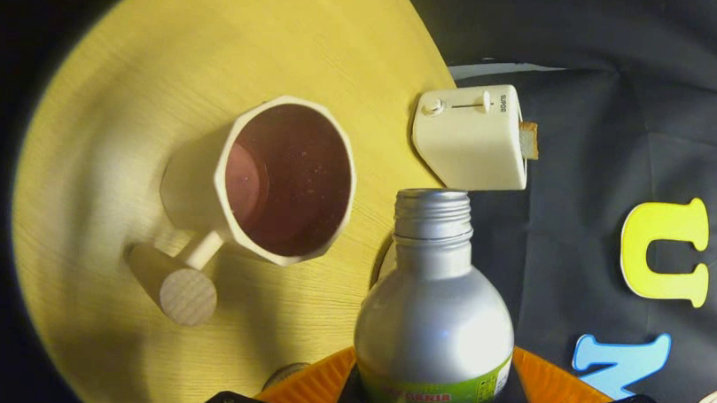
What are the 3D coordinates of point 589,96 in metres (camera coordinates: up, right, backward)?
(0.418, 0.678, -0.644)

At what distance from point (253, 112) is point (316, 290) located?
0.229 meters

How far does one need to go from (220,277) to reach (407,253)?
0.177 metres

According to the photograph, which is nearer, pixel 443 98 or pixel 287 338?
pixel 287 338

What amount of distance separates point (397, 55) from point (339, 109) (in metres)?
0.234

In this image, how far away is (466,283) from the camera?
9.1 centimetres

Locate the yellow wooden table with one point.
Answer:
(157, 81)

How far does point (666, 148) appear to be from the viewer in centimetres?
46.0

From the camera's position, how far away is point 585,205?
55.4cm

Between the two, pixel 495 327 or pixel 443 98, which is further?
pixel 443 98

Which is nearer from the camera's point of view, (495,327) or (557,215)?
(495,327)

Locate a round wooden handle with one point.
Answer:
(186, 295)

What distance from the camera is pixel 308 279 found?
0.943ft

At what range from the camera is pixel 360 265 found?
357mm

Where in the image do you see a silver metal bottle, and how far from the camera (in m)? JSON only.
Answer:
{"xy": [432, 321], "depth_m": 0.083}

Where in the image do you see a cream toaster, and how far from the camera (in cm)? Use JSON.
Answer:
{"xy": [471, 137], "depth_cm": 39.4}

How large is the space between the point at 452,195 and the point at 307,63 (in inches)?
11.44

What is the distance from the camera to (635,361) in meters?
0.328

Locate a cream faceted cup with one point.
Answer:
[285, 180]

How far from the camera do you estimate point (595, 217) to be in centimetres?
53.1

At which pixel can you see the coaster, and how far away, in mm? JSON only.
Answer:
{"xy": [382, 263], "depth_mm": 397}

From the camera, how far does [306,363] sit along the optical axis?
254 millimetres

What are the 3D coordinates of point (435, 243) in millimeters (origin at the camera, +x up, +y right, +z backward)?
(-15, 25, -91)
